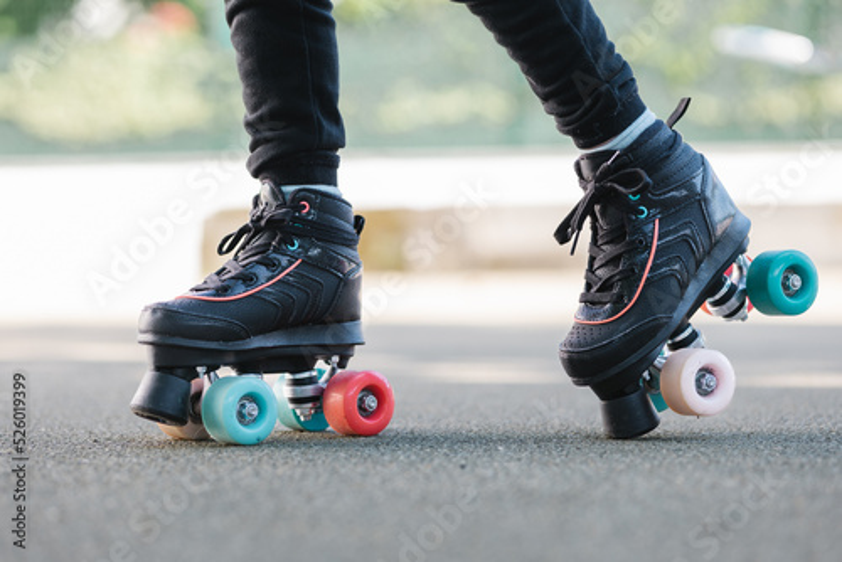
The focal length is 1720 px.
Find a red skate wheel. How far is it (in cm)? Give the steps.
Location: (357, 402)
Endpoints: (322, 401), (393, 404)
Apparent size = sqrt((393 - 322)**2 + (404 - 401)**2) = 71 px
Actual size ~ 6.0 cm
Depth = focal length * actual size / apparent size = 1720 * 6.0 / 71 = 145.4 cm
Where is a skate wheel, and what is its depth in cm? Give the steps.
Location: (239, 409)
Endpoints: (202, 408), (277, 413)
Apparent size = sqrt((277 - 202)**2 + (413 - 408)**2) = 75 px
Actual size ~ 6.0 cm
Depth = focal length * actual size / apparent size = 1720 * 6.0 / 75 = 137.6 cm
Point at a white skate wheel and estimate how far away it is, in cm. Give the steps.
Location: (698, 382)
Endpoints: (660, 379), (735, 384)
Apparent size = sqrt((735 - 660)**2 + (384 - 379)**2) = 75 px
Actual size ~ 6.1 cm
Depth = focal length * actual size / apparent size = 1720 * 6.1 / 75 = 139.9 cm
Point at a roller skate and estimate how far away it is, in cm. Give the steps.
Location: (664, 281)
Endpoints: (650, 429), (684, 100)
Apparent size = sqrt((684 - 650)**2 + (429 - 100)**2) = 331 px
Actual size ~ 27.2 cm
Depth = focal length * actual size / apparent size = 1720 * 27.2 / 331 = 141.3 cm
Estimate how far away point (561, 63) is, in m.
1.376
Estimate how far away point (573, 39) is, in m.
1.374
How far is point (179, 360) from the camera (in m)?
1.394
